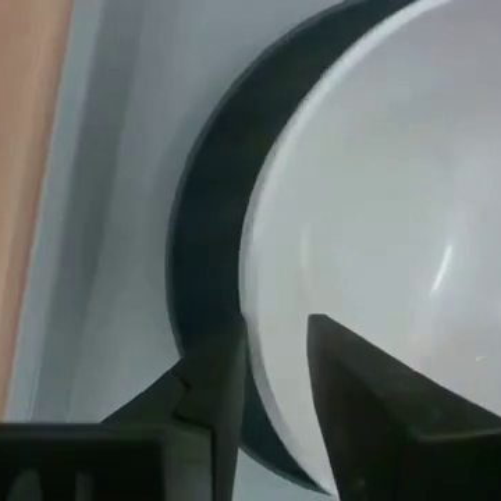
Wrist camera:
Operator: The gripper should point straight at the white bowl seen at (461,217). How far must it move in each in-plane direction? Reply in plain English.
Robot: Needs 77 mm to the right and 8 mm up to point at the white bowl seen at (461,217).
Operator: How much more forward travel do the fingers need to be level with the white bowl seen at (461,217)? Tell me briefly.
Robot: Roughly 70 mm ahead of the tips.
